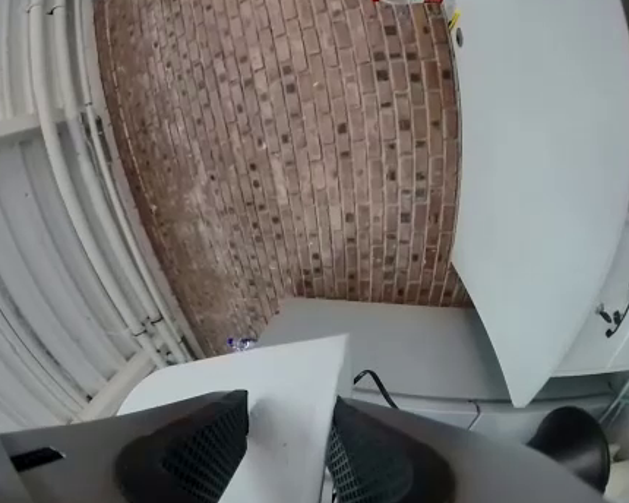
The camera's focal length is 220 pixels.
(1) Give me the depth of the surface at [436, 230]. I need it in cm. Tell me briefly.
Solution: Estimated at 89 cm.
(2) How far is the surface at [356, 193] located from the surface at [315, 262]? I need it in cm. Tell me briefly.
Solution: My estimate is 38 cm.
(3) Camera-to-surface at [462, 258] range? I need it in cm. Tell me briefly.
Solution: Approximately 67 cm.
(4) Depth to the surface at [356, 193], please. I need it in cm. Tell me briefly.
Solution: Approximately 91 cm.
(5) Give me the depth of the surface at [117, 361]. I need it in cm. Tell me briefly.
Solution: Roughly 119 cm from the viewpoint.
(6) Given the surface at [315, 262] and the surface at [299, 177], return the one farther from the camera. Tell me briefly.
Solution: I think the surface at [315, 262].
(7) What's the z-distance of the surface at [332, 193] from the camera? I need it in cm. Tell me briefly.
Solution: The camera is 94 cm from the surface at [332, 193].
